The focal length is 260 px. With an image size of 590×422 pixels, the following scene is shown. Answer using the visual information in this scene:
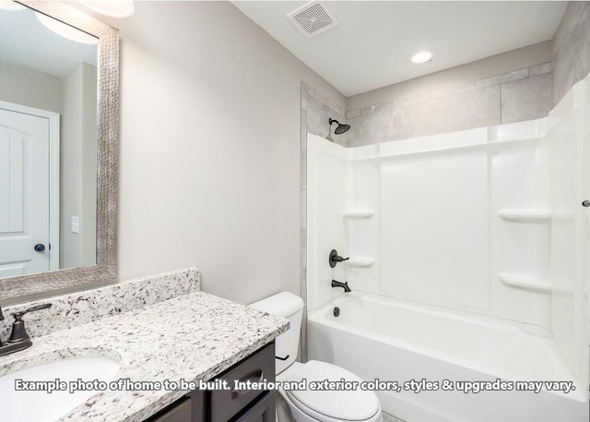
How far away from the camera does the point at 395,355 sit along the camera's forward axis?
1.63m

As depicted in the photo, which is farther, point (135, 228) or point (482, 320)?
point (482, 320)

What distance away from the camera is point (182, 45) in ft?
4.09

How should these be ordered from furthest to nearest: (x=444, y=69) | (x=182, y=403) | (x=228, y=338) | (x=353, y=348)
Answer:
(x=444, y=69) > (x=353, y=348) > (x=228, y=338) > (x=182, y=403)

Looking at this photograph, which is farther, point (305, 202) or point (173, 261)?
point (305, 202)

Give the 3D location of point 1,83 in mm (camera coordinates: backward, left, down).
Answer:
(-787, 874, -378)

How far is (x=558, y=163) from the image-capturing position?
153 centimetres

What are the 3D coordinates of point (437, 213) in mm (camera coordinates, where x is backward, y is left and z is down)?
(-2158, -1162, 23)

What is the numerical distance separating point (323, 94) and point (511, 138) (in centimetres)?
145

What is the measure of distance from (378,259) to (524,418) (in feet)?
4.34

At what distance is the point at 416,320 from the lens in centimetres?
215

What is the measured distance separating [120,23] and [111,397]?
1.26 metres

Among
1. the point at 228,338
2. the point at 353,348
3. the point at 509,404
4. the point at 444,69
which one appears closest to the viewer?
the point at 228,338

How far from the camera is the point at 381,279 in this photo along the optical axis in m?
2.42

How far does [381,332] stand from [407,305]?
33 cm

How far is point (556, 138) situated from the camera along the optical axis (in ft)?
5.10

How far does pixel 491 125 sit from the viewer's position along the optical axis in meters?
2.00

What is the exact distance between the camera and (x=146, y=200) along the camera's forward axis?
1.11 m

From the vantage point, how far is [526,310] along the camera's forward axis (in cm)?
183

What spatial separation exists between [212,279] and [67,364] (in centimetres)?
67

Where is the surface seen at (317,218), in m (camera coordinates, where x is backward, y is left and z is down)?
(-2.13, -0.18, 0.06)

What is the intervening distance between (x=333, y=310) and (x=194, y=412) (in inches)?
67.5

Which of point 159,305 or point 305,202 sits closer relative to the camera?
point 159,305
